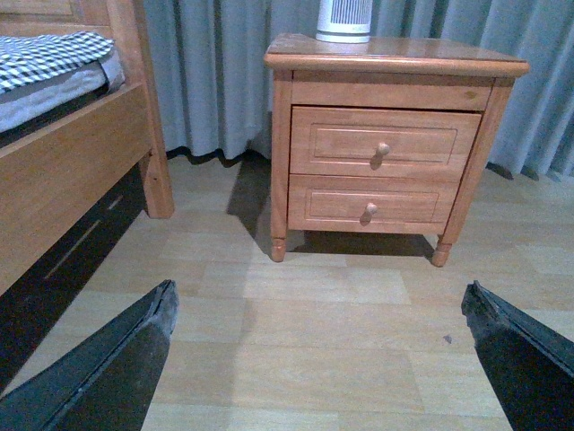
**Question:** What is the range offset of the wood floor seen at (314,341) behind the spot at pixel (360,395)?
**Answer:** 95 mm

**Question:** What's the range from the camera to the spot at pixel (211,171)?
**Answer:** 1315 mm

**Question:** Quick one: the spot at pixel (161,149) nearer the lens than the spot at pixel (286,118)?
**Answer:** No

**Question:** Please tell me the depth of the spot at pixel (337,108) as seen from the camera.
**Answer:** 678 mm

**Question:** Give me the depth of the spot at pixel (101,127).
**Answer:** 654 mm

